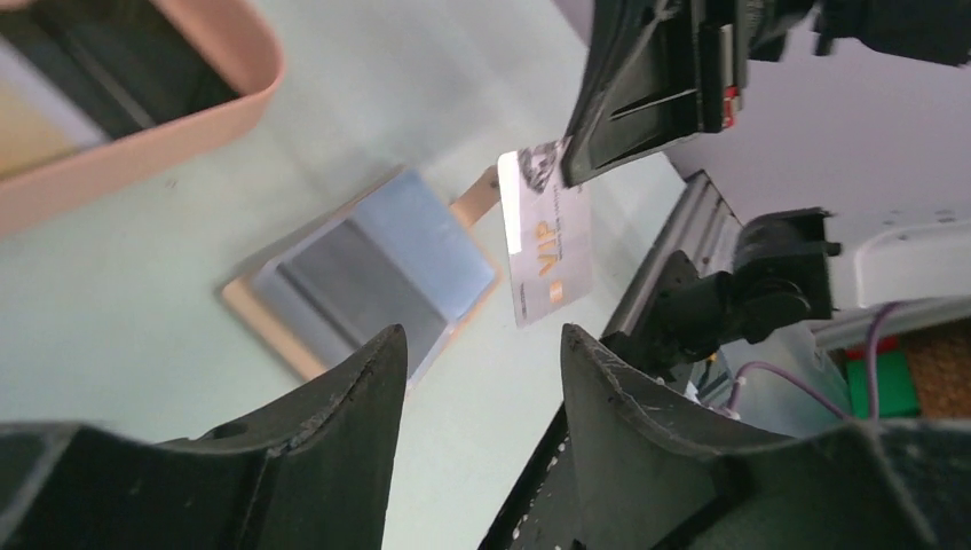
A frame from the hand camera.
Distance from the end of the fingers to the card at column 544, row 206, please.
approx 10.2 cm

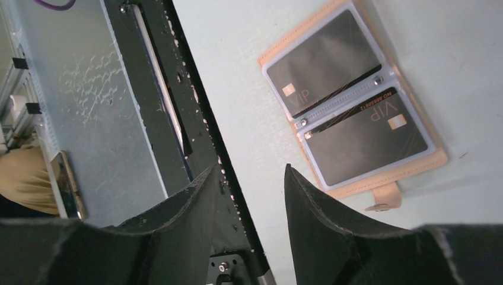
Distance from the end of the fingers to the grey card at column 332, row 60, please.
approx 12.4 cm

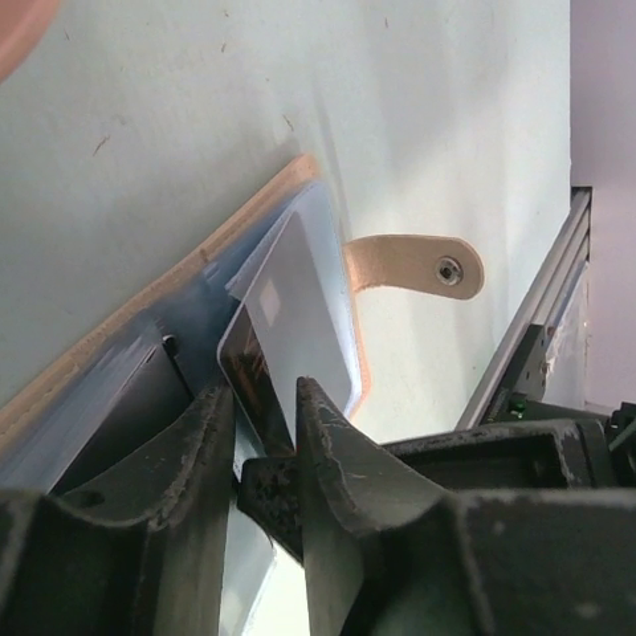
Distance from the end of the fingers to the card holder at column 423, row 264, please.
approx 7.9 cm

